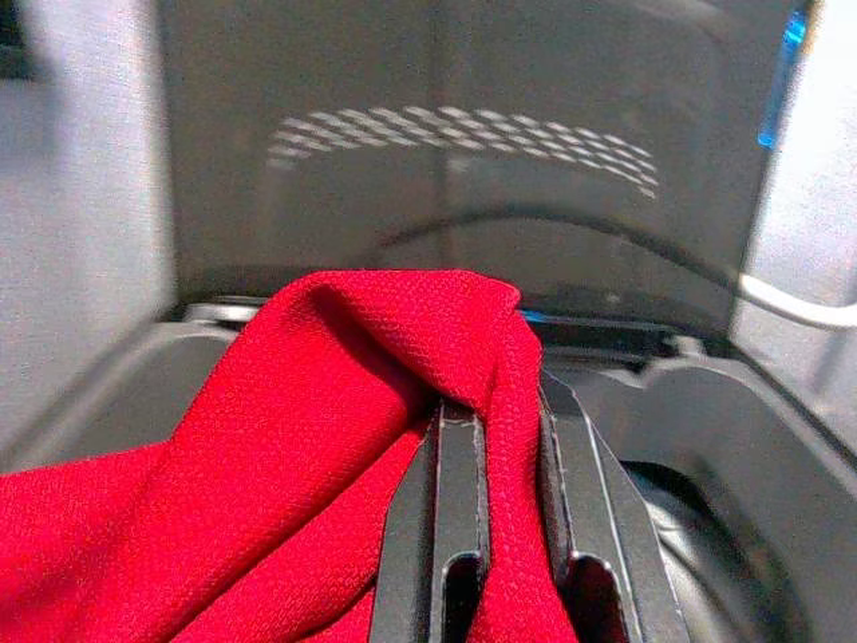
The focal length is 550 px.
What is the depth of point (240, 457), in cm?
9.1
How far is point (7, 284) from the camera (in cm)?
46.2
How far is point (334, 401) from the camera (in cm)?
9.8
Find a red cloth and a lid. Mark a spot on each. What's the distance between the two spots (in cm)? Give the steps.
Red cloth: at (236, 529), depth ≈ 8.4 cm
Lid: at (560, 148), depth ≈ 37.3 cm
Offset across the image ≈ 19.1 cm
Depth offset = 37.3 - 8.4 = 28.9 cm
Distance = √(offset across the image² + depth offset²) = √(19.1² + 28.9²) = 34.6 cm
